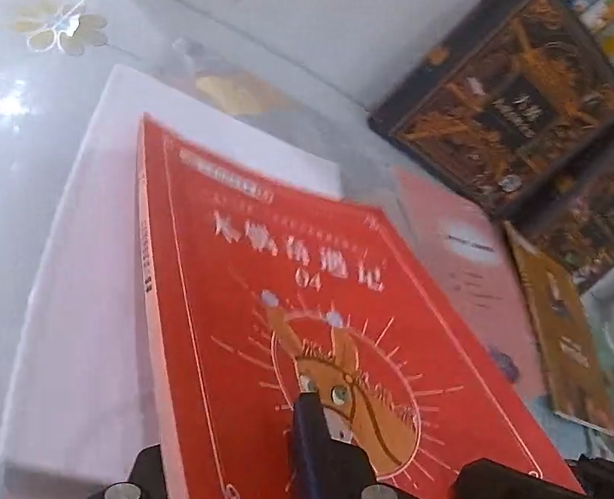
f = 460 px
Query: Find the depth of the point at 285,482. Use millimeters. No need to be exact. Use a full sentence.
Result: Seen from the camera, the point at 285,482 lies at a depth of 103 mm.
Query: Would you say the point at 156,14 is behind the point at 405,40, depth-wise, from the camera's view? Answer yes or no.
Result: No.
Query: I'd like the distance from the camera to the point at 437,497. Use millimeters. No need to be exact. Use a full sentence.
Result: The distance between the lens and the point at 437,497 is 136 mm.
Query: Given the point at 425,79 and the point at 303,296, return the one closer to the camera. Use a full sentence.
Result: Out of the point at 425,79 and the point at 303,296, closest to the camera is the point at 303,296.
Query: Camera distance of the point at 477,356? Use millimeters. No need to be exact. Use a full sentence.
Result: The point at 477,356 lies at roughly 205 mm from the camera.
